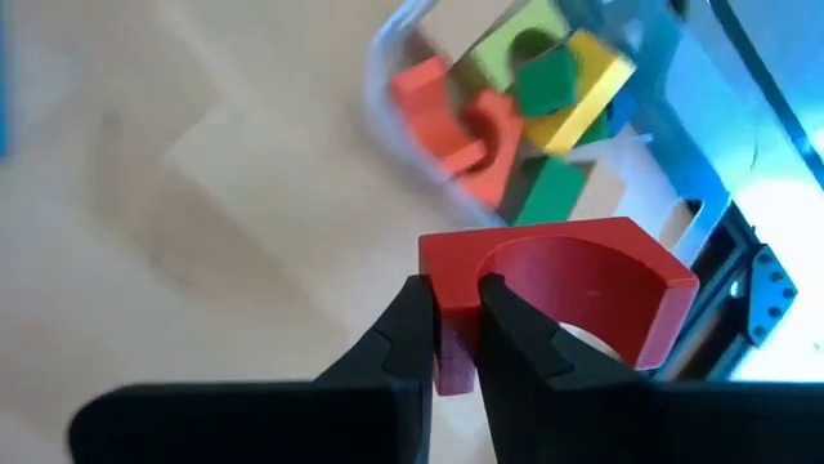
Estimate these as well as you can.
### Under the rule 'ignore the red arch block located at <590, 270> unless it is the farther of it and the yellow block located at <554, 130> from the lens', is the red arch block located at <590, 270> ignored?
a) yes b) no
a)

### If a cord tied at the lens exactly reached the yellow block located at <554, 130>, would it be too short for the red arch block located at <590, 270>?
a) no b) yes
a)

